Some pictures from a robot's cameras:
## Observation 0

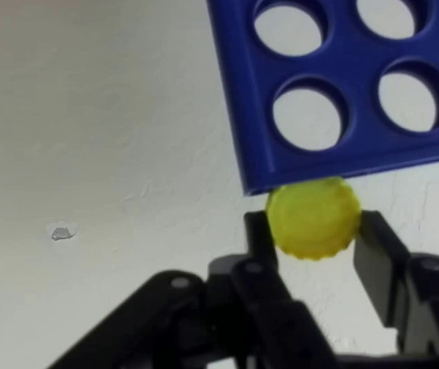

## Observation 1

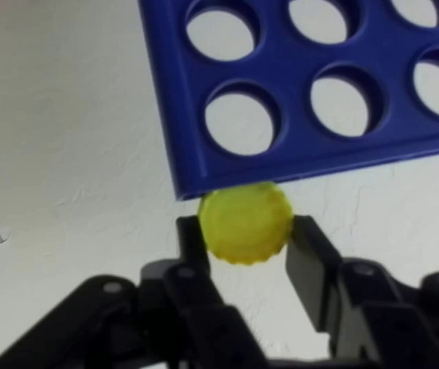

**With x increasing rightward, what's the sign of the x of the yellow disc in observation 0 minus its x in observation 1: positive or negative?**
positive

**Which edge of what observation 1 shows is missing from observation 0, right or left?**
right

